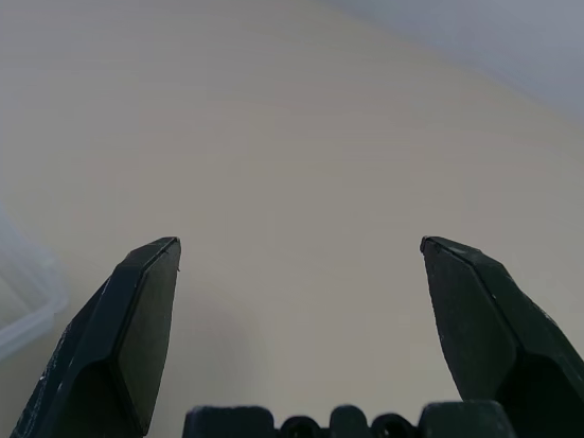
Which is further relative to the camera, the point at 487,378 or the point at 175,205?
the point at 175,205

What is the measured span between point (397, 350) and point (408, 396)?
0.030 m

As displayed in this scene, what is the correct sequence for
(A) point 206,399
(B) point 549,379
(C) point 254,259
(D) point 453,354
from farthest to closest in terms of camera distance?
(C) point 254,259 → (A) point 206,399 → (D) point 453,354 → (B) point 549,379

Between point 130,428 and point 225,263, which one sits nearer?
point 130,428

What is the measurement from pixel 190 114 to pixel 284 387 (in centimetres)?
24.4

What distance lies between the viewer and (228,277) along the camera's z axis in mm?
262

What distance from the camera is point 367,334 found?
26.5 cm

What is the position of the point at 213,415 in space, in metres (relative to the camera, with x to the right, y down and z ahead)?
(-0.012, 0.029, 0.061)

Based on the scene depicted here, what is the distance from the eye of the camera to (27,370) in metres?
0.189

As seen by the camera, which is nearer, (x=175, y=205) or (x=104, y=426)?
(x=104, y=426)

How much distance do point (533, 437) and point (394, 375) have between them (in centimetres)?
17.8

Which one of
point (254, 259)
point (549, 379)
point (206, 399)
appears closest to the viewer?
point (549, 379)

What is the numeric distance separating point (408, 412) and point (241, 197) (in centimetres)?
17.8

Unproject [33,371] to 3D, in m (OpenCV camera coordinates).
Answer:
(-0.124, 0.073, 0.190)

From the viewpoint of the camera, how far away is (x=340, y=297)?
0.917 feet

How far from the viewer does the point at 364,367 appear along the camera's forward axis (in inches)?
9.72

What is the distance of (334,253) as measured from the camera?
0.994 ft

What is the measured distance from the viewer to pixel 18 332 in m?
0.197

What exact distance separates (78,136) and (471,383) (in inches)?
11.79

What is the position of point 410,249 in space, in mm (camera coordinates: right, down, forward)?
(92, 24, 330)

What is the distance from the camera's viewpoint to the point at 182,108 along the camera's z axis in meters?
0.362

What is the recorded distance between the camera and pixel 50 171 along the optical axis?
0.268 m

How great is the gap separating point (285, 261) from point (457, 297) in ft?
0.611
